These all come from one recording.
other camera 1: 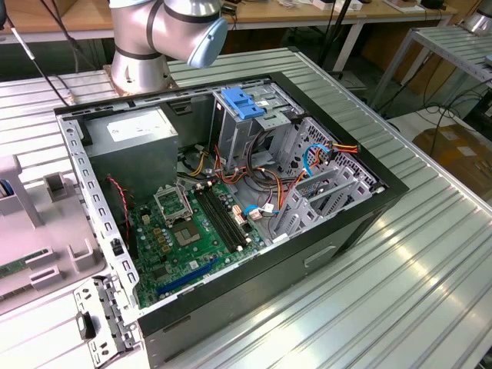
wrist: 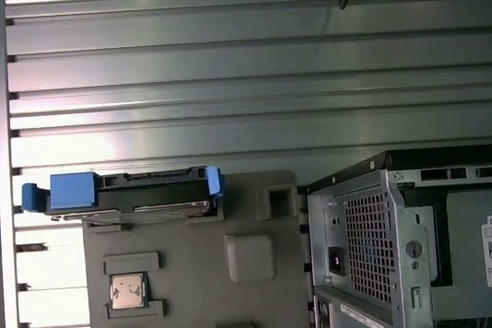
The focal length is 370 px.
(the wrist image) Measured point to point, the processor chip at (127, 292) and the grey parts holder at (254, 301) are 12.6 cm apart.
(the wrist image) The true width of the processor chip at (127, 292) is 3.5 cm.
